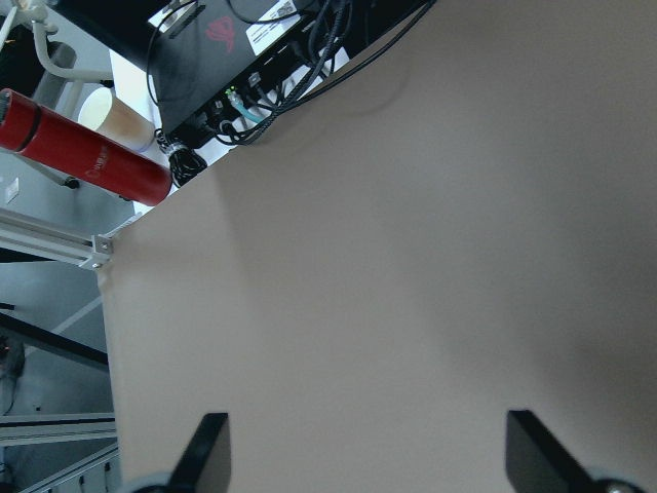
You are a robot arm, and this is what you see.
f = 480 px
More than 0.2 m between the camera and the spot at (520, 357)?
yep
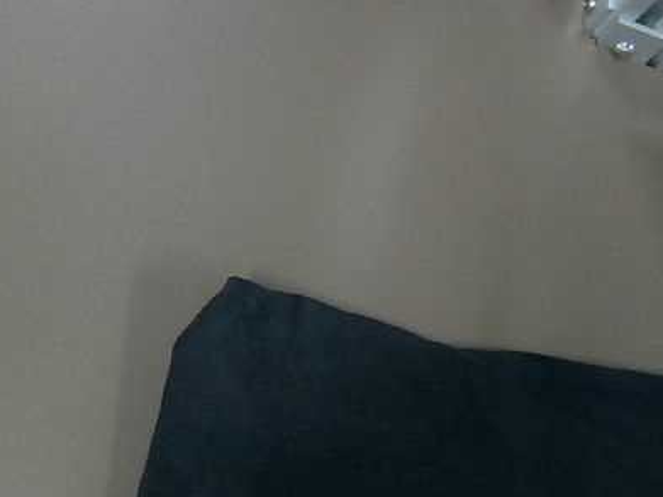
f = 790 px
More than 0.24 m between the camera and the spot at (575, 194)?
yep
